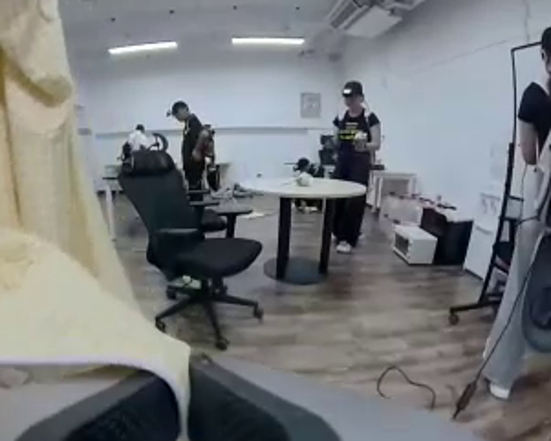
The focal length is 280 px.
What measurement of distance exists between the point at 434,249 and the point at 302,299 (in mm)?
1495

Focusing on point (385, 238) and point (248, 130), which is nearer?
point (385, 238)

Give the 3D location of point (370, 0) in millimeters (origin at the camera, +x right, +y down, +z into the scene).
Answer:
(1391, -2736, 3112)

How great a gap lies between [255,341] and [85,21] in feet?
17.410

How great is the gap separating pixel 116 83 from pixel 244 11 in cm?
296.5

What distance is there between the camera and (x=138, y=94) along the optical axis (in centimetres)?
492.8

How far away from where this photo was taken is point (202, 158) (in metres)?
3.100

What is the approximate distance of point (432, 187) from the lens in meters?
3.328

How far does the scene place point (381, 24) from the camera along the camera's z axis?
352.2 centimetres

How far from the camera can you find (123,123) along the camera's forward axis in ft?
16.593

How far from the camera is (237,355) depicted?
4.283 feet

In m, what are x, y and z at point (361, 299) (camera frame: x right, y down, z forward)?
(0.624, 0.547, 1.994)

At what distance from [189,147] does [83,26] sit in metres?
3.354

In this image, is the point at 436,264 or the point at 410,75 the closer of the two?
the point at 436,264

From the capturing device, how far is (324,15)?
425.2 centimetres

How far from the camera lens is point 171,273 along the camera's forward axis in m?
1.382

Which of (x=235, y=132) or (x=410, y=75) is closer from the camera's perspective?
(x=410, y=75)

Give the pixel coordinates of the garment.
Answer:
(22, 174)
